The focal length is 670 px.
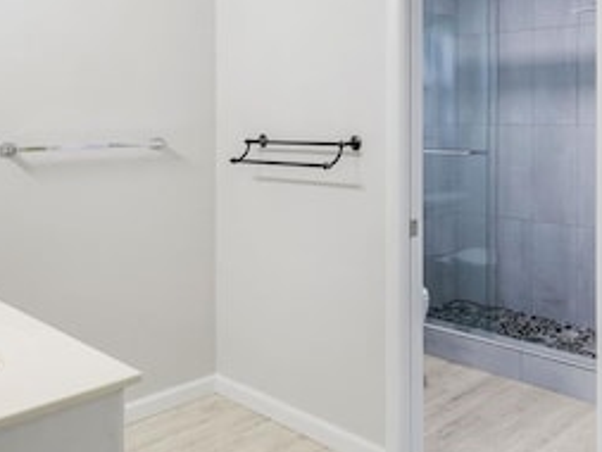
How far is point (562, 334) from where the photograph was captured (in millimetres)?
3687

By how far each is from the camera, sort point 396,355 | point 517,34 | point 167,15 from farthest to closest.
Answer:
point 517,34, point 167,15, point 396,355

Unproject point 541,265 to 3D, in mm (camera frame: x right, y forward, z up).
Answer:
(1467, 3981, -231)

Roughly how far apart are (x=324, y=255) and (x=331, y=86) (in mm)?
689

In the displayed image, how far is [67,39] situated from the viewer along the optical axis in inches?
111

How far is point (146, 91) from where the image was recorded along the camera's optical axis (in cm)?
305

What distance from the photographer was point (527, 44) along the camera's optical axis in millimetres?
3812

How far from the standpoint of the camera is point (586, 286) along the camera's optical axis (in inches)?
147

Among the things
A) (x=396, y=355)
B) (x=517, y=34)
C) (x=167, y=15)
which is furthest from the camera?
(x=517, y=34)

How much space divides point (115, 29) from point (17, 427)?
2.08 meters

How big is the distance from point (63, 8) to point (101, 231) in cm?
93

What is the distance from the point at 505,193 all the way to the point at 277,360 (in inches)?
73.2

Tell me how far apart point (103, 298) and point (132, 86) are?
35.5 inches

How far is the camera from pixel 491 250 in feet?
13.8

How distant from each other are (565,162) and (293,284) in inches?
73.3

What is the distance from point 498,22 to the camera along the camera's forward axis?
12.8 ft

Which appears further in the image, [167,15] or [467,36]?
[467,36]

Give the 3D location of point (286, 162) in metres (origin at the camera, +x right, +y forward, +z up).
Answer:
(-0.05, 2.90, 0.28)

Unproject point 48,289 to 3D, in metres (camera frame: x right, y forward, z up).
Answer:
(-0.97, 2.92, -0.22)

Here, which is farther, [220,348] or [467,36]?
[467,36]

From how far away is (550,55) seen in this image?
3.72 m

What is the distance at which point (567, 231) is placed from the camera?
12.6 ft

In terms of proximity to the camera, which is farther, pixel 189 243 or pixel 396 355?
pixel 189 243
